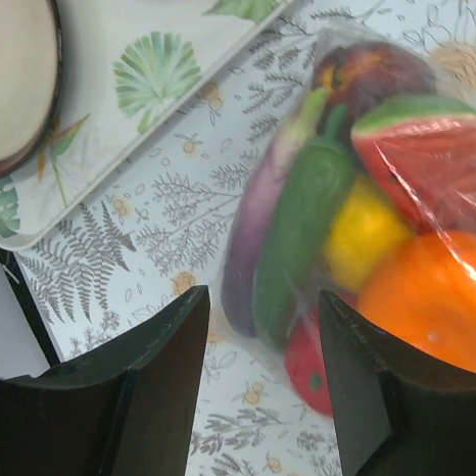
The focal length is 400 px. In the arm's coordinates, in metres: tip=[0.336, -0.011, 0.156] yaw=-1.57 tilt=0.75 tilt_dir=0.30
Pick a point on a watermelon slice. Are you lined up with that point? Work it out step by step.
Watermelon slice: at (444, 160)
Where the gripper would land if lowered vertically: (291, 268)
Error right in the image ≈ 0.065 m
Error up in the image ≈ 0.051 m
Image right, in the arm's axes = (cos(yaw), sin(yaw)) = (cos(-1.57), sin(-1.57)) = (0.001, -1.000)
Image up, in the arm's axes = (-sin(yaw), cos(yaw)) = (1.000, 0.001)
Move = error right · image right + error up · image up = 0.065 · (0.001, -1.000) + 0.051 · (1.000, 0.001) = (0.051, -0.065) m
New position = tip + move = (0.336, -0.011) + (0.051, -0.065) = (0.387, -0.076) m
Distance to move = √(0.051² + (-0.065)²) = 0.083 m
Lined up (within 0.02 m)? 0.083 ≥ 0.02, so no
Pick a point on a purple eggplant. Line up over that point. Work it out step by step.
Purple eggplant: at (266, 184)
Where the gripper would land if lowered vertically: (291, 268)
Error right in the image ≈ -0.014 m
Error up in the image ≈ 0.041 m
Image right, in the arm's axes = (cos(yaw), sin(yaw)) = (cos(-1.57), sin(-1.57)) = (0.001, -1.000)
Image up, in the arm's axes = (-sin(yaw), cos(yaw)) = (1.000, 0.001)
Move = error right · image right + error up · image up = -0.014 · (0.001, -1.000) + 0.041 · (1.000, 0.001) = (0.041, 0.014) m
New position = tip + move = (0.336, -0.011) + (0.041, 0.014) = (0.377, 0.003) m
Distance to move = √(0.041² + 0.014²) = 0.043 m
Lined up before the move (within 0.02 m)? 0.043 ≥ 0.02, so no
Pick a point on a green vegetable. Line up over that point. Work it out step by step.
Green vegetable: at (322, 173)
Where the gripper would land if lowered vertically: (291, 268)
Error right in the image ≈ 0.015 m
Error up in the image ≈ 0.046 m
Image right, in the arm's axes = (cos(yaw), sin(yaw)) = (cos(-1.57), sin(-1.57)) = (0.001, -1.000)
Image up, in the arm's axes = (-sin(yaw), cos(yaw)) = (1.000, 0.001)
Move = error right · image right + error up · image up = 0.015 · (0.001, -1.000) + 0.046 · (1.000, 0.001) = (0.046, -0.015) m
New position = tip + move = (0.336, -0.011) + (0.046, -0.015) = (0.382, -0.026) m
Distance to move = √(0.046² + (-0.015)²) = 0.048 m
Lined up before the move (within 0.02 m)? 0.048 ≥ 0.02, so no
